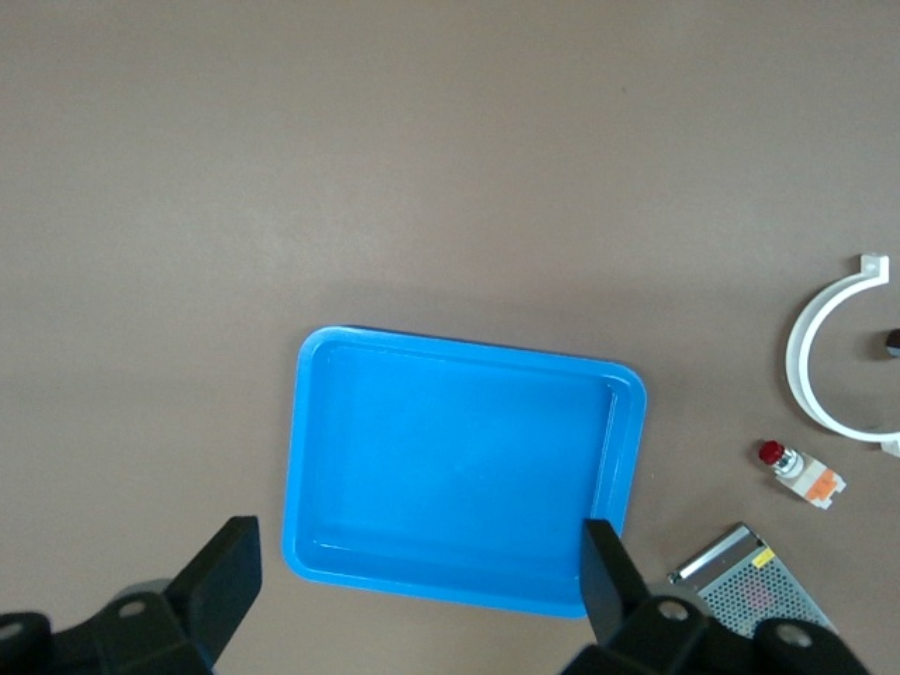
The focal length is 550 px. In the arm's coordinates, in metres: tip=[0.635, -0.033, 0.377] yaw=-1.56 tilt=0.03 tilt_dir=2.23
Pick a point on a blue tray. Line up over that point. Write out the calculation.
Blue tray: pixel (452, 463)
Spot straight below the gripper: (452, 366)
Error right in the image ≈ -0.002 m
Error up in the image ≈ -0.101 m
Image right, in the arm's axes = (cos(yaw), sin(yaw)) = (cos(-1.56), sin(-1.56)) = (0.011, -1.000)
Image up, in the arm's axes = (-sin(yaw), cos(yaw)) = (1.000, 0.011)
Move = error right * image right + error up * image up = -0.002 * (0.011, -1.000) + (-0.101) * (1.000, 0.011) = (-0.101, 0.001) m
Goal = tip + move = (0.635, -0.033) + (-0.101, 0.001) = (0.534, -0.032) m
Distance to move = sqrt((-0.101)^2 + 0.001^2) = 0.101 m
Lined up before moving (within 0.02 m)? 0.101 >= 0.02, so no
